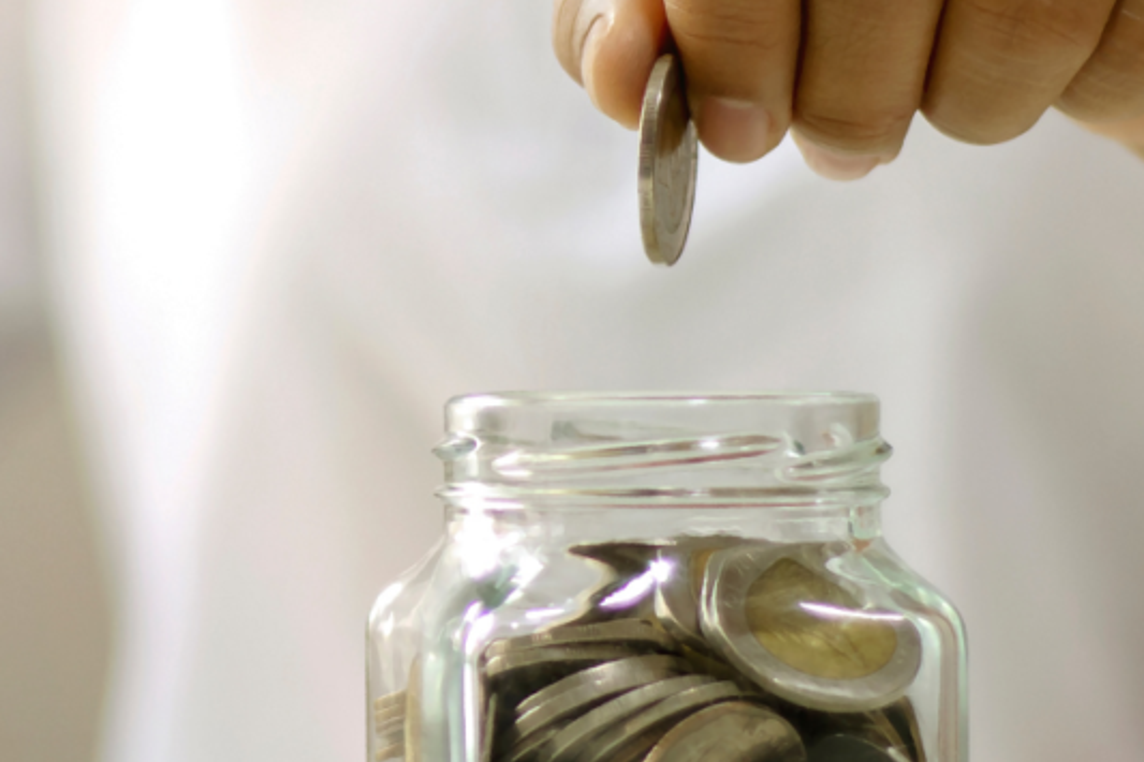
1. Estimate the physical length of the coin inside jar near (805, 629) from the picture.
close to 0.025 m
